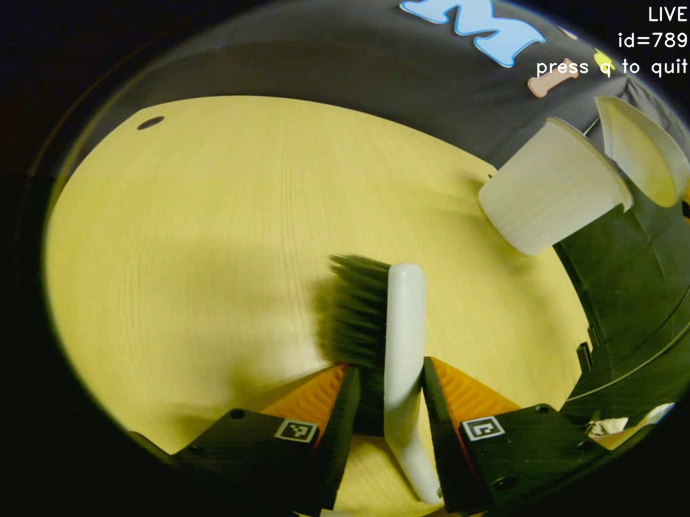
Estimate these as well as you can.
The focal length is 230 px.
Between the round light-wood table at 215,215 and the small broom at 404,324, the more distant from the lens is the round light-wood table.
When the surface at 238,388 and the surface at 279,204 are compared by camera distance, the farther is the surface at 279,204.
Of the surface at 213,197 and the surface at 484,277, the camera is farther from the surface at 484,277.
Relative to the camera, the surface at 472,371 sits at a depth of 14.7 cm.
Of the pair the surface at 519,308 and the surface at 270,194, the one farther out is the surface at 519,308.
